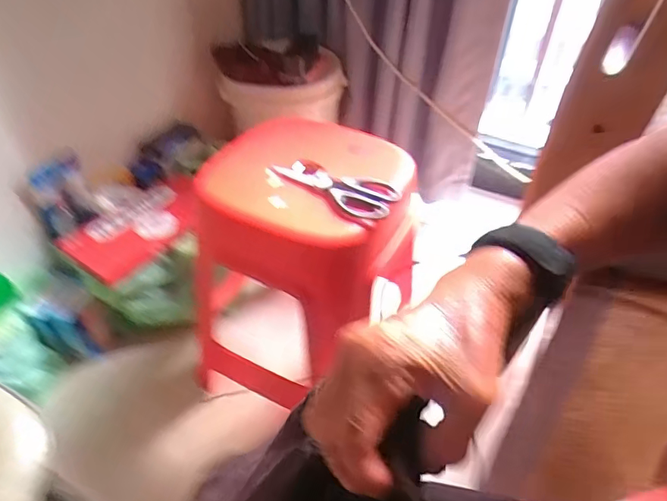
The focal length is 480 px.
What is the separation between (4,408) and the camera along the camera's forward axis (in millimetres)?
464

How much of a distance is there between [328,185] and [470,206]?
84.5cm

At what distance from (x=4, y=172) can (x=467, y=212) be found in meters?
1.15

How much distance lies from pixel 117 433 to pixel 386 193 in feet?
2.83

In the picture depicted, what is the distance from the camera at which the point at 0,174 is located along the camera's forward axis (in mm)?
957

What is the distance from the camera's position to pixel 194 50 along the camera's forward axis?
1.09 m

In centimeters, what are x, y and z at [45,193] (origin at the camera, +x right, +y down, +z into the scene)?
(-55.5, -11.0, 93.1)

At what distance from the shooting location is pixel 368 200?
0.65 m

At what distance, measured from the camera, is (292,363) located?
1104 millimetres

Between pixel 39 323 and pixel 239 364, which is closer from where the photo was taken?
pixel 239 364

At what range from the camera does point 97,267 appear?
0.89 metres

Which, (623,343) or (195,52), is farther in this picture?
(195,52)

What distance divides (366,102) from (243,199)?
0.78 metres

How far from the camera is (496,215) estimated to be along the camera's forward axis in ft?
4.73

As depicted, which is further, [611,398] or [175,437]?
[175,437]

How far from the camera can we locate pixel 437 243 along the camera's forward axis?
1456mm

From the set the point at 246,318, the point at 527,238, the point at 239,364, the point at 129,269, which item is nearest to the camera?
the point at 527,238

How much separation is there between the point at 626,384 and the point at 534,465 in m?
0.15

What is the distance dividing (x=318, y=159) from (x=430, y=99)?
531 mm

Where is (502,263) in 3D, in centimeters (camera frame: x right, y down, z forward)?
(9.2, 0.7, 26.2)

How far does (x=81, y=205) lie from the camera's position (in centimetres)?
97.9

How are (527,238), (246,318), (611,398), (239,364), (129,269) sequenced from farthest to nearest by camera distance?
(246,318) > (129,269) > (239,364) > (611,398) > (527,238)

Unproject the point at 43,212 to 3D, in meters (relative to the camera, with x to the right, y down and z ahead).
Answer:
(-0.567, -0.075, 0.943)
